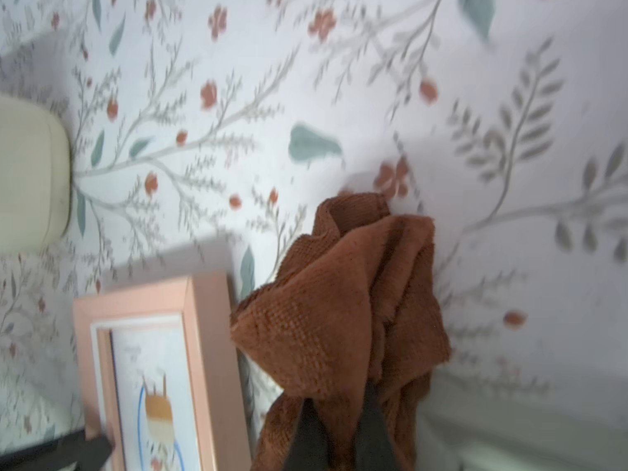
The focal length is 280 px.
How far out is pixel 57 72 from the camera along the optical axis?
0.278 meters

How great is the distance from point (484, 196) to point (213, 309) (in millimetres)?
145

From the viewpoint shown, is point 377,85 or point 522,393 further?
point 377,85

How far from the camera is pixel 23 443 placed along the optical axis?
0.330m

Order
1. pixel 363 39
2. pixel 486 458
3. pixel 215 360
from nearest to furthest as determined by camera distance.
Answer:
pixel 486 458
pixel 363 39
pixel 215 360

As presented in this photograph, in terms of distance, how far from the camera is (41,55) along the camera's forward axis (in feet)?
0.965

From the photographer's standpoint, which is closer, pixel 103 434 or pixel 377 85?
pixel 377 85

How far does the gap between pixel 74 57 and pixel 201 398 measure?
0.954 feet

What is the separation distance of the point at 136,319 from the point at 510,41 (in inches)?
9.28

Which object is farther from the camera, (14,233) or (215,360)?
(14,233)

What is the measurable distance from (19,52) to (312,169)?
15.04 inches

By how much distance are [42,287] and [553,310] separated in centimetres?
41.2

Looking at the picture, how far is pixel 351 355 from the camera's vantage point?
7.3cm

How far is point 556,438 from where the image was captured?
9.2cm

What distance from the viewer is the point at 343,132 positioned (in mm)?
132

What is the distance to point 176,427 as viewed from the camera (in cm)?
16.7

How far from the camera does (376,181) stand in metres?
0.125

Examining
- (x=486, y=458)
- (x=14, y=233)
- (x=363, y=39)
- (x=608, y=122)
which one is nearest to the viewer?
(x=608, y=122)

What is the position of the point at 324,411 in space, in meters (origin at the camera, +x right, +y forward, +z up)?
(0.003, 0.069, -0.041)

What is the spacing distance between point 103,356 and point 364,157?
0.722 feet

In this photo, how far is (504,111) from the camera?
0.323ft

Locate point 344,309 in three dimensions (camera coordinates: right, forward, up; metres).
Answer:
(0.009, 0.077, -0.019)

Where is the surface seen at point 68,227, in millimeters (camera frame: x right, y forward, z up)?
(-220, 273, 6)
